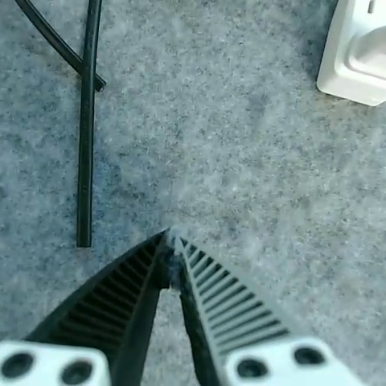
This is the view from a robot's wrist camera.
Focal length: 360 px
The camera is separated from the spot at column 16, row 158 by 8.6 inches.
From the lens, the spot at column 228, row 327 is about 3.4 inches away.
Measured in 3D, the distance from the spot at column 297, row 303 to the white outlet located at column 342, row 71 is 5.1 inches.
